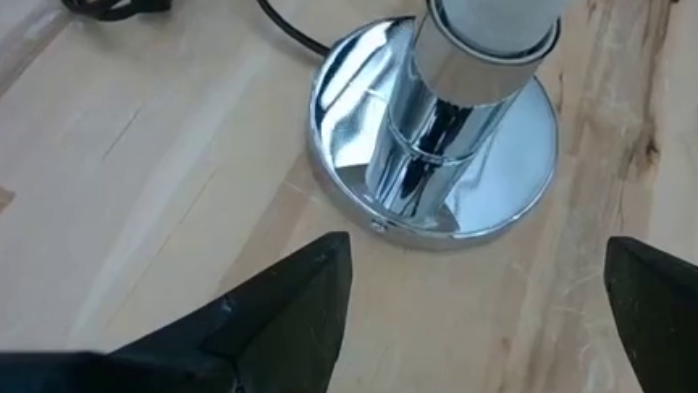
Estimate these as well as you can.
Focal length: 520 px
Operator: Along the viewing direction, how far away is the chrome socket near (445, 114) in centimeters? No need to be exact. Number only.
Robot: 16
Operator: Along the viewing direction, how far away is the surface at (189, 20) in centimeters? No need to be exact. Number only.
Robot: 22
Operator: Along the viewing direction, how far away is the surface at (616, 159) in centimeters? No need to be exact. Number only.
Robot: 22
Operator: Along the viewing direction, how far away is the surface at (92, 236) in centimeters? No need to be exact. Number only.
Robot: 18
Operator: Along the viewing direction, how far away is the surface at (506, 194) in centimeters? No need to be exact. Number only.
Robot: 19
